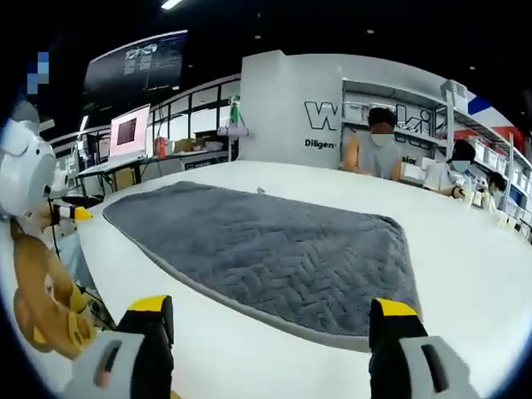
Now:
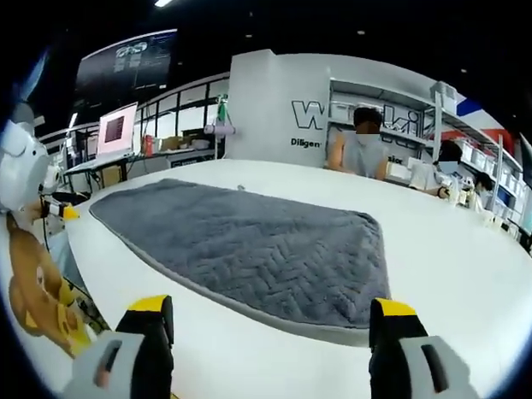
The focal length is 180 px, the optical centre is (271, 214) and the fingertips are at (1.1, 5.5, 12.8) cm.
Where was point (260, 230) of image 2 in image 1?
[286, 236]
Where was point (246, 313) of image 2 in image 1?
[278, 326]
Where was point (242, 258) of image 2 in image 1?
[271, 267]
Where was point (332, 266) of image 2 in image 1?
[362, 274]
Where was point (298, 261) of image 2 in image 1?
[329, 270]
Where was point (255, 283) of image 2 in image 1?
[287, 294]
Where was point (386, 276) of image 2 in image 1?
[414, 282]
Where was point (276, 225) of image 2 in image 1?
[302, 230]
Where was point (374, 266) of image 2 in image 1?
[402, 272]
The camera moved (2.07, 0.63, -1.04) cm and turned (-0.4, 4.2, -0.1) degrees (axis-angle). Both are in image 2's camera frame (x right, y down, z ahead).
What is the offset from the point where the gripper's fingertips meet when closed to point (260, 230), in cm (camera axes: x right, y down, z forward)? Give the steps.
In image 1: (286, 236)
Lens distortion: small
Without the rotation = (286, 236) rotated by (0.4, -4.2, 0.1) degrees = (273, 235)
Parallax in x = 273 - 260 = 13 px
Pixels from centre = 273 - 271 = 2 px
Depth = (focal length * move right - pixels from centre * move ahead) / parallax = (180 * 2.07 - 2 * (-1.04)) / 13 = (372.6 - (-2.08)) / 13 = 374.68 / 13 = 28.8 cm
Right of the camera = (x - centre x) * depth / focal length = (260 - 271) * 28.8 / 180 = -1.8 cm
Down from the camera = (y - centre y) * depth / focal length = (230 - 214) * 28.8 / 180 = 2.6 cm
Offset = (right, down, depth) - fingertips = (-1.8, 2.6, 28.8) - (1.1, 5.5, 12.8) = (-2.9, -2.9, 16.0) cm
Between the fingers? no
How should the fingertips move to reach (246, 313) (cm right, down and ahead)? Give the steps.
In image 1: (278, 326)
Lens distortion: too large to triangulate
Estimated depth: about 14.8 cm
Right of the camera: about -2.3 cm
Down from the camera: about 9.3 cm
Offset = (right, down, depth) - fingertips = (-2.3, 9.3, 14.8) - (1.1, 5.5, 12.8) = (-3.4, 3.8, 2.0) cm
Between the fingers? no
